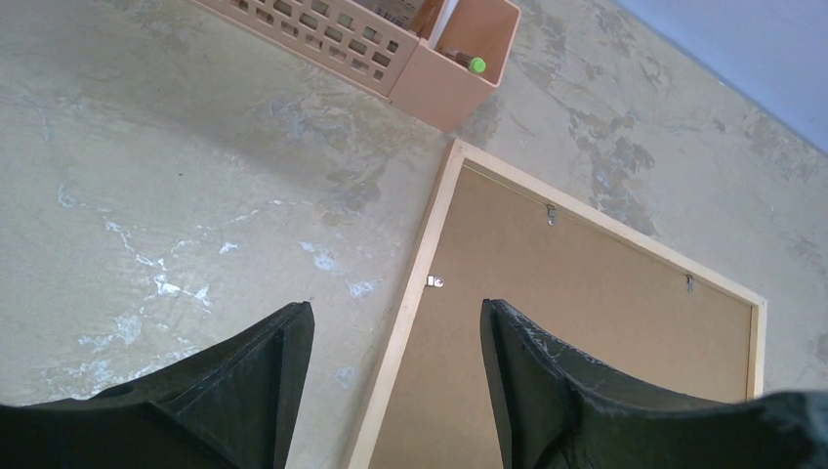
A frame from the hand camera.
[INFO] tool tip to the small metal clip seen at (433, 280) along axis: 0.140 meters
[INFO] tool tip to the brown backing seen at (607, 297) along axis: 0.167 meters
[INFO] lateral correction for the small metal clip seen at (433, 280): right: 0.019 meters
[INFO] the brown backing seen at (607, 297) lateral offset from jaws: right: 0.203 meters
